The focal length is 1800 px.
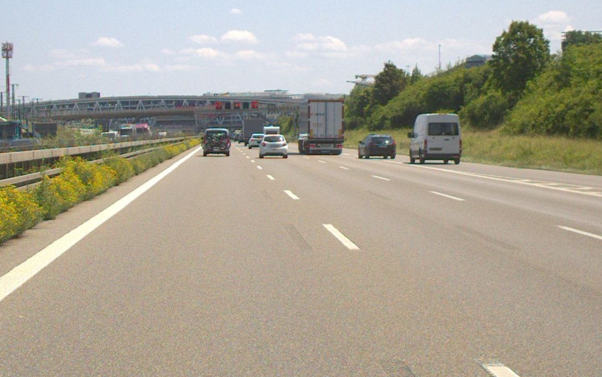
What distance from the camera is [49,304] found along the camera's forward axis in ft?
50.4

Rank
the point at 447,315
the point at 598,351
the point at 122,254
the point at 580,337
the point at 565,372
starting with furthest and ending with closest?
the point at 122,254 → the point at 447,315 → the point at 580,337 → the point at 598,351 → the point at 565,372

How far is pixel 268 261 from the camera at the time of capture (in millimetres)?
20393

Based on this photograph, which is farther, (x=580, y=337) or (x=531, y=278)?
(x=531, y=278)

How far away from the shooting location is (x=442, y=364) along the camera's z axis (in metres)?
11.6

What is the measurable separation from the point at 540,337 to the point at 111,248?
33.1 ft

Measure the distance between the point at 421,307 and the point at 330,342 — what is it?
109 inches

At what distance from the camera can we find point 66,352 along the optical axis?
1206cm

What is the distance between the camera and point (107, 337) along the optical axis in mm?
12926

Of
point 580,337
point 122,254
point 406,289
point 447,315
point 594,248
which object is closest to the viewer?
point 580,337

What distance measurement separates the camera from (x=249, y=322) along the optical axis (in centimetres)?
1401

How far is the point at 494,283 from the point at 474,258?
340 cm

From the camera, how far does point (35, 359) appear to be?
1151 cm

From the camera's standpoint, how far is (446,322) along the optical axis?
46.4ft

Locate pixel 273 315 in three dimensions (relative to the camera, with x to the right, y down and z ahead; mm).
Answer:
(-225, 1018, 14544)

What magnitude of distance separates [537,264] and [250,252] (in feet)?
12.1

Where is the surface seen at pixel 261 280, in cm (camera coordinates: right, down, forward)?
(-39, 91, 1796)

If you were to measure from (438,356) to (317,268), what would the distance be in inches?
296

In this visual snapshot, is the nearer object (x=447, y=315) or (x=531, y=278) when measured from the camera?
(x=447, y=315)

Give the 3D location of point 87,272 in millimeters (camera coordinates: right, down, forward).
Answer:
(-2207, 867, 18606)

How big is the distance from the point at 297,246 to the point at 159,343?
10458 mm

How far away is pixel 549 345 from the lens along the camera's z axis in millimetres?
12749

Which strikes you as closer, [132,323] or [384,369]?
[384,369]
